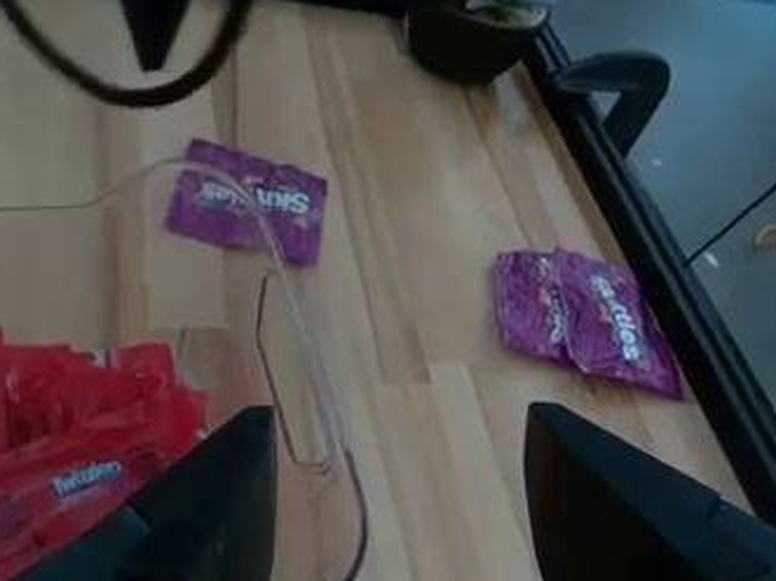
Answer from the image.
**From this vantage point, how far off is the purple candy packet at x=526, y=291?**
Estimated at 42.4 cm.

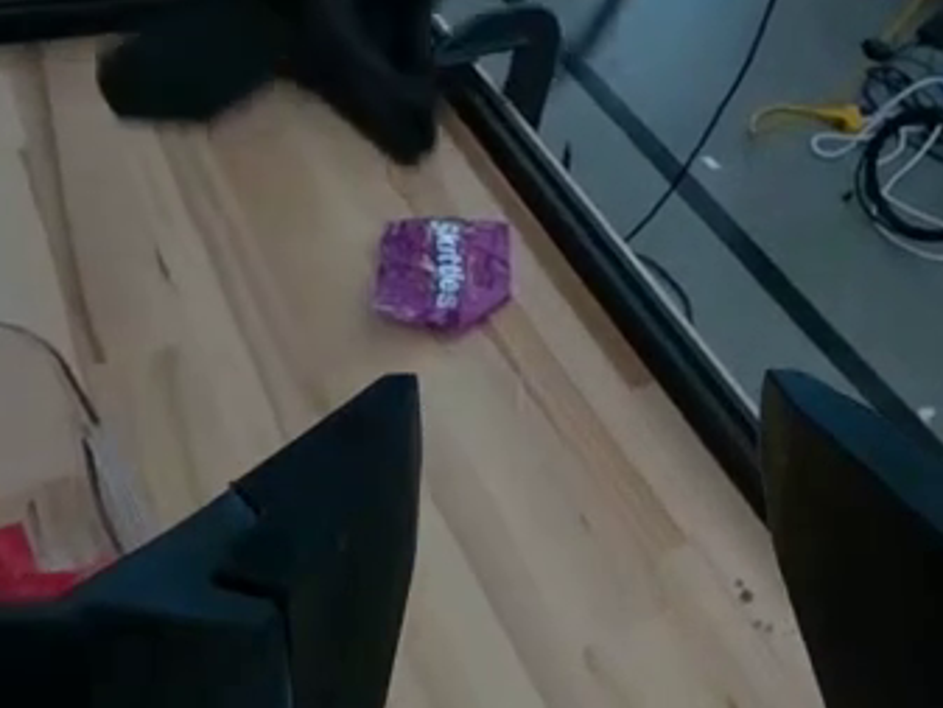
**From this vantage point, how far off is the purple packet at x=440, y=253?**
Estimated at 46.5 cm.

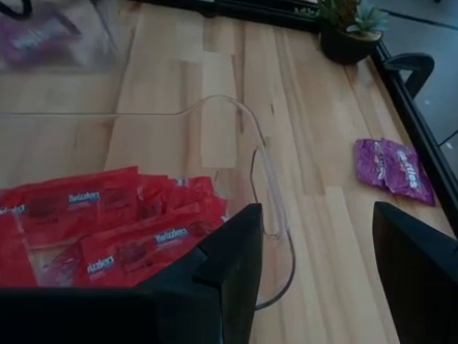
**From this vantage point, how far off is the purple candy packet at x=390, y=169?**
Estimated at 41.6 cm.

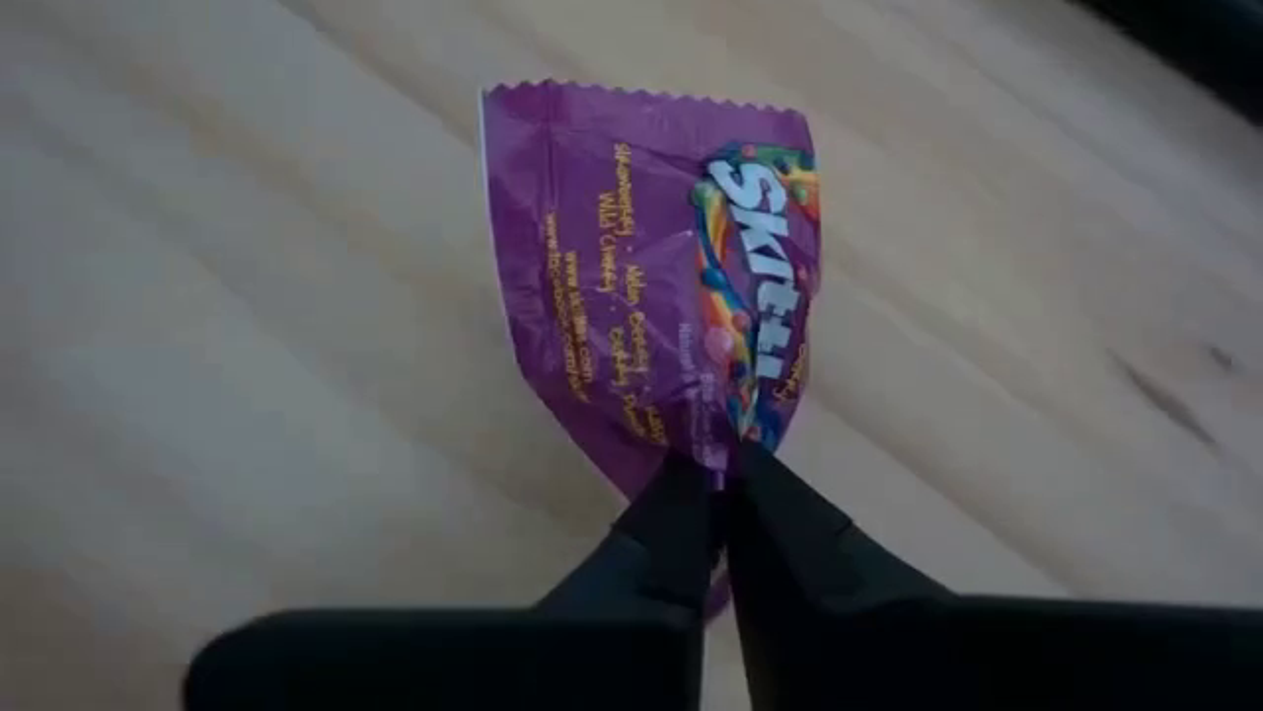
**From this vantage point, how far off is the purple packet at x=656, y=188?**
Estimated at 10.2 cm.

